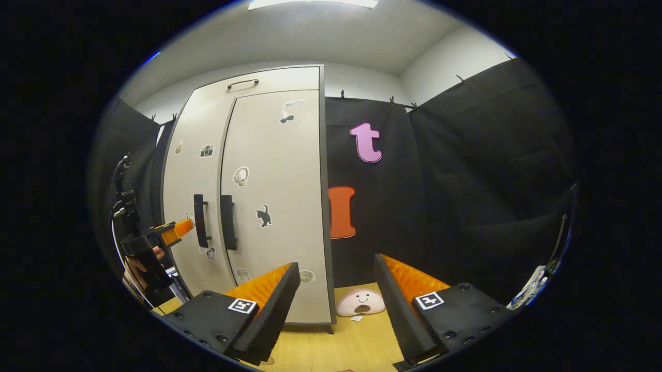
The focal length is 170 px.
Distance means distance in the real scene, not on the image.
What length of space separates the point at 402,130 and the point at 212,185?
3.590 feet

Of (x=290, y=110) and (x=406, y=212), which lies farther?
(x=406, y=212)

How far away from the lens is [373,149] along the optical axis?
0.92 m

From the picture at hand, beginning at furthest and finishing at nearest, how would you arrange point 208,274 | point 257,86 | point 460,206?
point 460,206 → point 257,86 → point 208,274

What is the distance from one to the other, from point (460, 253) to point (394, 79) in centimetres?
225.1

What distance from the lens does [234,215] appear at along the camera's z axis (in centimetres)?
33.2

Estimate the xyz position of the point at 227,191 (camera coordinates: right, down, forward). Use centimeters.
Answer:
(-24.9, 0.4, 33.6)

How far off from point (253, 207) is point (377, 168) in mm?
750

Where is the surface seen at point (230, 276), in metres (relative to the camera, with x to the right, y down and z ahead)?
(-0.257, 0.250, 0.306)

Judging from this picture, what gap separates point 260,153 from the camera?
357mm

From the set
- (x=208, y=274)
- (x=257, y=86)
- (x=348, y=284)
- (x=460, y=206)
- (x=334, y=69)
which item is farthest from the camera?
(x=334, y=69)

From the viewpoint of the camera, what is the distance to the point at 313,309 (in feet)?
1.11

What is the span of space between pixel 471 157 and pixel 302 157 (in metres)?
0.85

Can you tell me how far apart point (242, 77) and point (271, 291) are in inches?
26.46

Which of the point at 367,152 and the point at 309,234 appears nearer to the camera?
the point at 309,234

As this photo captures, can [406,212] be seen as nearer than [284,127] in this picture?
No

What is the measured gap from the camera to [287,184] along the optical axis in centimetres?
36.0

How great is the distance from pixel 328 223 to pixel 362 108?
93.5 cm

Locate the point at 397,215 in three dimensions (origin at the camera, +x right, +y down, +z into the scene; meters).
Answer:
(0.394, 0.175, 0.927)

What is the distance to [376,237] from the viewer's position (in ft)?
2.99

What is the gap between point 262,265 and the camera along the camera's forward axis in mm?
330

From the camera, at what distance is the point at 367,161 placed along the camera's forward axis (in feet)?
3.00

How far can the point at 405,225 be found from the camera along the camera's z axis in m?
0.93
